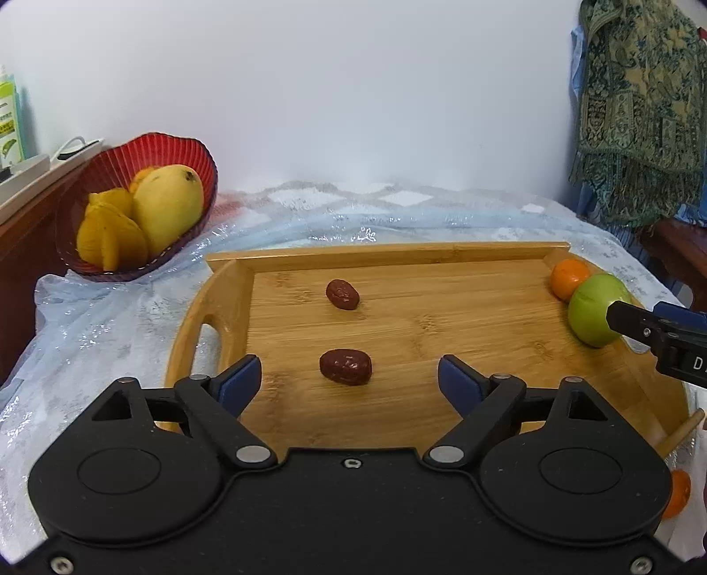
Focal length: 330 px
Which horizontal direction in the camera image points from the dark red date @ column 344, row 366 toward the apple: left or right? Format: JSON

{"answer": "right"}

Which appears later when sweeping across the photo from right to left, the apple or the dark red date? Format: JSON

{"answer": "the dark red date"}

